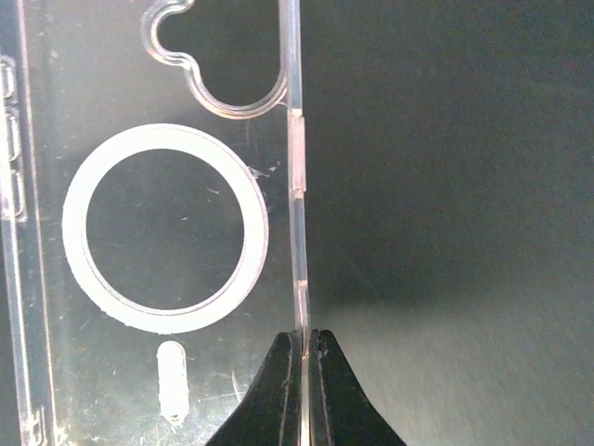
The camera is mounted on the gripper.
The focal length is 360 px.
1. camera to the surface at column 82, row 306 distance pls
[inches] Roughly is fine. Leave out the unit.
5
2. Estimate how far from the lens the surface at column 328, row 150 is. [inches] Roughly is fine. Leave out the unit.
4
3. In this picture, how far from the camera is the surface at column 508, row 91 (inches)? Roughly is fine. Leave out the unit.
4
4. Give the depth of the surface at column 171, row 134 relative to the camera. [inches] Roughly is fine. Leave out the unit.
4
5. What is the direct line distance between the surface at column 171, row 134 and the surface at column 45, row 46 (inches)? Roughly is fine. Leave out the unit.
2
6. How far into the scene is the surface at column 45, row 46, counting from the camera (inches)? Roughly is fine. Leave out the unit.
4
